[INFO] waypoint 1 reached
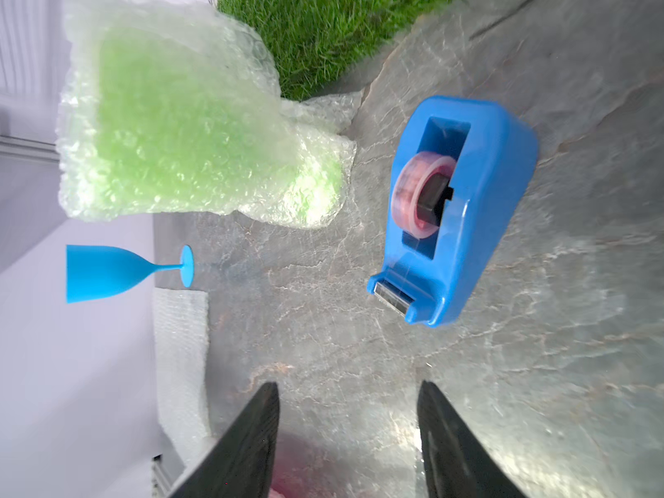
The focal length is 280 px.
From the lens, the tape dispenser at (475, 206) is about 0.125 metres away.
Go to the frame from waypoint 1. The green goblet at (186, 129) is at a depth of 0.150 metres.
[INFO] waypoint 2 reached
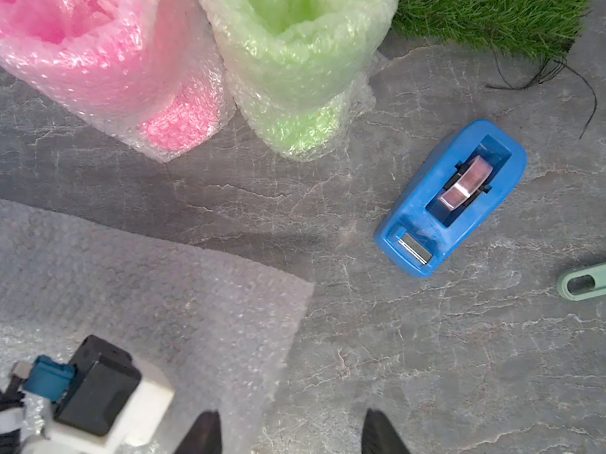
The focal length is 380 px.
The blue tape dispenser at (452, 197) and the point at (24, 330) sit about 0.373 metres from each other.
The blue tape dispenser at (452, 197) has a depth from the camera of 0.280 metres.
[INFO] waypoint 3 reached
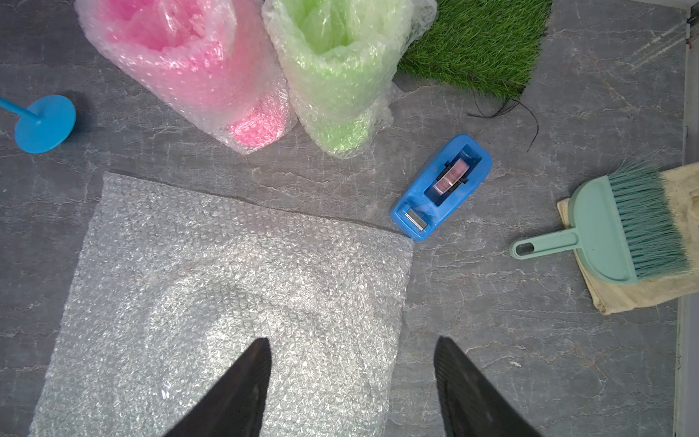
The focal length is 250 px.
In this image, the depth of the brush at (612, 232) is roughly 0.299 metres.
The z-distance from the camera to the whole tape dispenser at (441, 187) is 0.271 metres.
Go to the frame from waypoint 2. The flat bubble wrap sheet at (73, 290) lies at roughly 0.328 metres from the camera.
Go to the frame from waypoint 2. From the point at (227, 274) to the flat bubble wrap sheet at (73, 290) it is 0.139 metres.
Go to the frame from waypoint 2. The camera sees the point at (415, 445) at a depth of 0.313 metres.
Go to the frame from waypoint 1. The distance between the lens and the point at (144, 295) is 0.775 metres.
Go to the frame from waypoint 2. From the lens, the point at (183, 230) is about 0.331 metres away.
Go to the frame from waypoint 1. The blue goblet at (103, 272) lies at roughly 0.448 metres from the camera.
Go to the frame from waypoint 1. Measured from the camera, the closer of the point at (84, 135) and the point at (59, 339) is the point at (84, 135).
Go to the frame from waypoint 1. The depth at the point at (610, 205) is 0.122 metres.
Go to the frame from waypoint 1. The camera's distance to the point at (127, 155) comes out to 0.135 metres.
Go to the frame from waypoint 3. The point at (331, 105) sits 0.204 metres from the camera.
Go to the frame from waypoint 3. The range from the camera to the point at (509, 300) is 0.309 metres.
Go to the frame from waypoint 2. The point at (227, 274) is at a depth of 0.327 metres.
